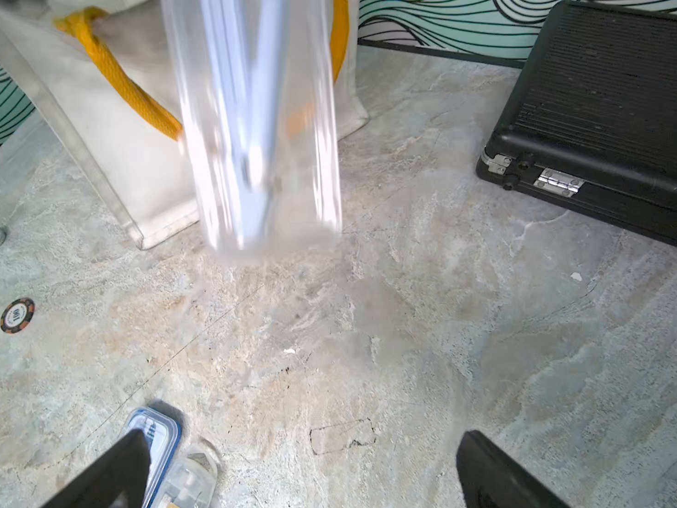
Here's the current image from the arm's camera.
**Question:** What horizontal direction, left or right, takes the black hard case at (617,113) to the poker chip in this picture?
A. right
B. left
**Answer:** B

**Question:** in the photo, does the poker chip have to go down or up to get to the black hard case at (617,113)?
A. down
B. up
**Answer:** B

**Question:** Would the fingertips end up short of the black hard case at (617,113) if the gripper moved forward exactly 53 centimetres?
A. No
B. Yes
**Answer:** A

